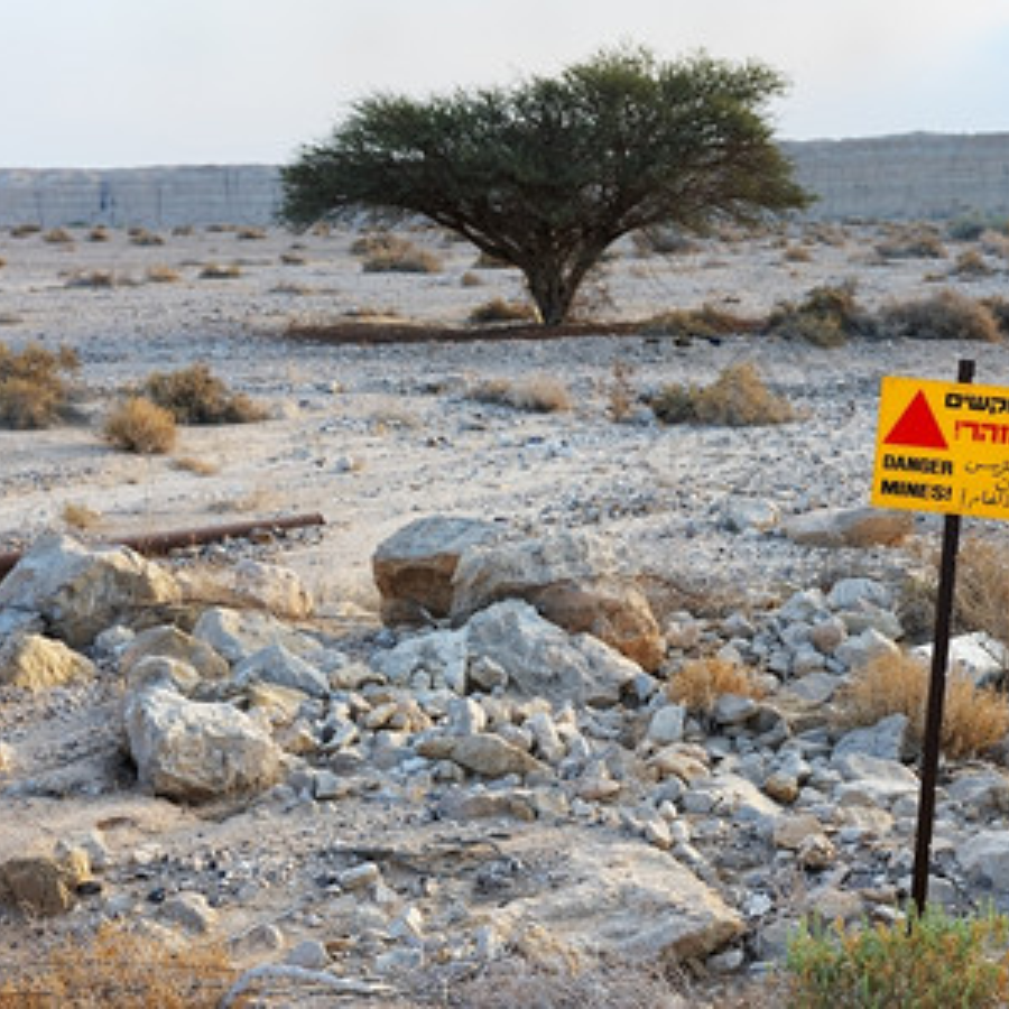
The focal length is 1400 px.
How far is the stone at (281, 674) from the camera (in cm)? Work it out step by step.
Edges: (235, 667), (329, 684)
True size ≈ 38.0 cm
Apparent size = √((329 - 235)² + (684 - 667)²) = 96 px
Depth = focal length × true size / apparent size = 1400 × 38.0 / 96 = 554.2 cm
